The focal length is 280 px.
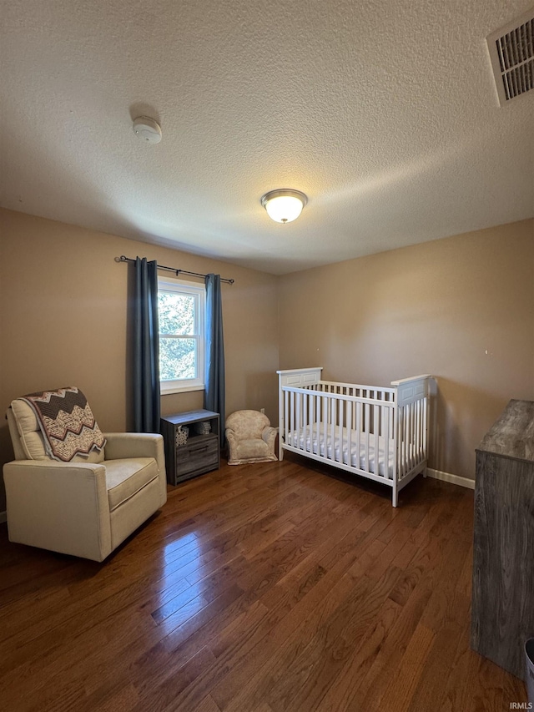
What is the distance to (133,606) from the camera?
1.47 meters

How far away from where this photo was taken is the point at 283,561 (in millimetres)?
1757

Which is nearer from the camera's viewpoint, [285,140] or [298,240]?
[285,140]

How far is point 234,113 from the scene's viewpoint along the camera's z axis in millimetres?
1287

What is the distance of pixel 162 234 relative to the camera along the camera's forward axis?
275 centimetres

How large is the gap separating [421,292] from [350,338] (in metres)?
0.92

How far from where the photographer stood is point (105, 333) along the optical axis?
8.92 feet

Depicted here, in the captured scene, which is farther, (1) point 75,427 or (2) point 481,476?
(1) point 75,427

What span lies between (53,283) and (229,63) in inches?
86.9

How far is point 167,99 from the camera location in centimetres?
121

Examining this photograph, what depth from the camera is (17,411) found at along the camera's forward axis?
6.27 ft

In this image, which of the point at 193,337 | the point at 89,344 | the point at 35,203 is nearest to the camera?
the point at 35,203

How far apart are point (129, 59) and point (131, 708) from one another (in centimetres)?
240

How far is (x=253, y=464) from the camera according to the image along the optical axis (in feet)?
10.5

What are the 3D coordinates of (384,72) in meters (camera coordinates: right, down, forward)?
(0.45, -1.10, 1.09)

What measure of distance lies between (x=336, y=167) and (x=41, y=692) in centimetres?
281

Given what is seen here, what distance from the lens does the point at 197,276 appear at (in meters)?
3.36

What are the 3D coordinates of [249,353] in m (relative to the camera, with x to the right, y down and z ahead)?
(-0.25, -0.03, 3.95)

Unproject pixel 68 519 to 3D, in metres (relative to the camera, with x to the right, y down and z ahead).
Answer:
(-1.23, 1.01, 1.74)

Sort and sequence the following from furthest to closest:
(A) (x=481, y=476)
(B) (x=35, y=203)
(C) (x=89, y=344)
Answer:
1. (C) (x=89, y=344)
2. (B) (x=35, y=203)
3. (A) (x=481, y=476)

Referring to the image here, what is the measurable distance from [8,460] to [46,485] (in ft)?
2.54

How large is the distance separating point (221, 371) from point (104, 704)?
103 inches

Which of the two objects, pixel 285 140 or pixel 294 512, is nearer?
pixel 285 140
